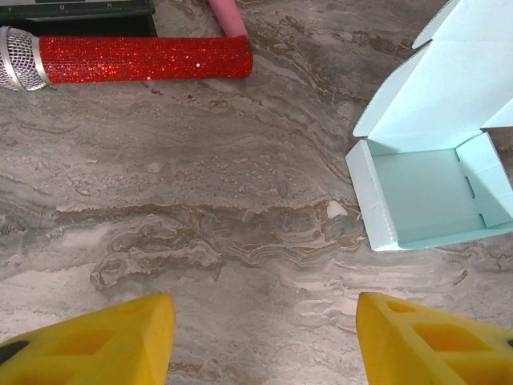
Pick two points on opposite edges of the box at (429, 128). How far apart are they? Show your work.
Physical span ≈ 19.0 cm
Edge pixels: (429, 22), (429, 247)
Span in the image = 247 − 22 = 225 px
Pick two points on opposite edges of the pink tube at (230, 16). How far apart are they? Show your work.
Physical span ≈ 2.4 cm
Edge pixels: (219, 22), (239, 13)
Span in the image = √((239 − 219)² + (22 − 13)²) = 22 px
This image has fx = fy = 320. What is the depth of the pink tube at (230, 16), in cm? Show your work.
Depth = focal length × physical span / span in the image = 320 × 2.4 / 22 = 34.9 cm
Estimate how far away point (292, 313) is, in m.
0.274
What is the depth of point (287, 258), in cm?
28.9
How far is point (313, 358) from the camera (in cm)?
26.6
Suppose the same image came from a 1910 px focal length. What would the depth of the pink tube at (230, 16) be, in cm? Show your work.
Depth = focal length × physical span / span in the image = 1910 × 2.4 / 22 = 208.4 cm
